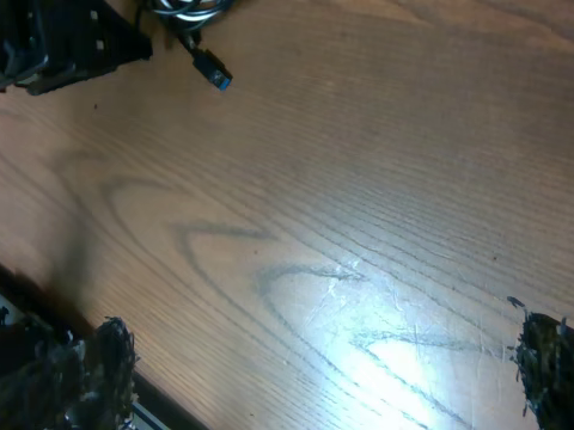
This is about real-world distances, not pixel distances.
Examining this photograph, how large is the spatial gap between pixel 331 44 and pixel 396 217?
13.6cm

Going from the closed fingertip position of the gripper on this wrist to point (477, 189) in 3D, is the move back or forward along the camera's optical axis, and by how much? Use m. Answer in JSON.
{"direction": "forward", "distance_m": 0.143}

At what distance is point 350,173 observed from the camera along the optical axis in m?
0.28

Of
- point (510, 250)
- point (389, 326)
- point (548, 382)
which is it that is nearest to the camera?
point (548, 382)

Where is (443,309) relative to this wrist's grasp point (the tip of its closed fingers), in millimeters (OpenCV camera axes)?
(97, 29, 158)

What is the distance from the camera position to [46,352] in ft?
1.46

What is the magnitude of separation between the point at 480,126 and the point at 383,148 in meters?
0.06

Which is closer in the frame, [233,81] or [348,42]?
[348,42]

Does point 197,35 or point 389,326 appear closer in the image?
point 389,326

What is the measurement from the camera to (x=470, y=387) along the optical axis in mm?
246

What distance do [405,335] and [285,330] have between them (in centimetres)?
9.9

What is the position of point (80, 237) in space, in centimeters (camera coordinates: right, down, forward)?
(-22.7, 2.4, 44.8)

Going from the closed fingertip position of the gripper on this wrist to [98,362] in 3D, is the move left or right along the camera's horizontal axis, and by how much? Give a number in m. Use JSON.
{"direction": "left", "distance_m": 0.048}

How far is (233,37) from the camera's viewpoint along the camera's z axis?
32.8cm

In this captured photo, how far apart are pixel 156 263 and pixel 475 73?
321 millimetres

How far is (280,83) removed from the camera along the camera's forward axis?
307 millimetres

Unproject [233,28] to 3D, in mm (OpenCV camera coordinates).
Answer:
(-44, -157, 327)

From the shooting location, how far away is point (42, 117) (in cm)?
47.1

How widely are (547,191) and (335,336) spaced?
17.6 cm

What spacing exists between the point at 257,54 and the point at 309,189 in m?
0.12

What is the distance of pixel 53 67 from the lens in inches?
10.47

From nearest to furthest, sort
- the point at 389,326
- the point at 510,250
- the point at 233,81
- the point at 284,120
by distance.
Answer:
the point at 510,250, the point at 389,326, the point at 284,120, the point at 233,81

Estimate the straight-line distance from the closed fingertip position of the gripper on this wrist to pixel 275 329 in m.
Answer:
0.23

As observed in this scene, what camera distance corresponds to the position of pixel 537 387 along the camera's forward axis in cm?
7.7

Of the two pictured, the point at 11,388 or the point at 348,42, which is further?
the point at 348,42

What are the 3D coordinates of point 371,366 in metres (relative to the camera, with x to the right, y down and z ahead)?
(0.062, 0.111, 0.281)

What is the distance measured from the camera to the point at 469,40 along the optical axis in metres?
0.24
